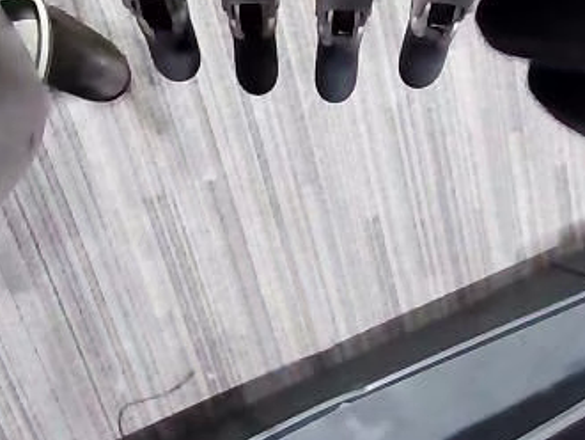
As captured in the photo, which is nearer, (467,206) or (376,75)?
(376,75)

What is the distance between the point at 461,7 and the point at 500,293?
667 mm

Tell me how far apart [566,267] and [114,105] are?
0.63 metres

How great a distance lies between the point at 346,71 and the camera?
169 mm

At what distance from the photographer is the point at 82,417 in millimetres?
607

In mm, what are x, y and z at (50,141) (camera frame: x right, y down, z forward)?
(-241, -79, 554)

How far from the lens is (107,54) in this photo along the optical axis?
537 millimetres

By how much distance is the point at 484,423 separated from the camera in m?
0.64

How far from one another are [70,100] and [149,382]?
0.32m

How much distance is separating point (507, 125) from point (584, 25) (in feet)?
2.35

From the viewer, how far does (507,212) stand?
2.448 ft

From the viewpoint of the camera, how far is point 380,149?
2.200 feet

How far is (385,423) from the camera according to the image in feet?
1.94

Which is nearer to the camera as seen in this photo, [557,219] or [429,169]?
[429,169]

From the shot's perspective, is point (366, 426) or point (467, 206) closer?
point (366, 426)

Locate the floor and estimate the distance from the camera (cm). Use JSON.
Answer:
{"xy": [263, 240], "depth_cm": 64.2}

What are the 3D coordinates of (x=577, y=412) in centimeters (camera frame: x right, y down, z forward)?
(36.4, 24.6, 68.1)

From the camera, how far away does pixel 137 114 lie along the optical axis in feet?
1.90
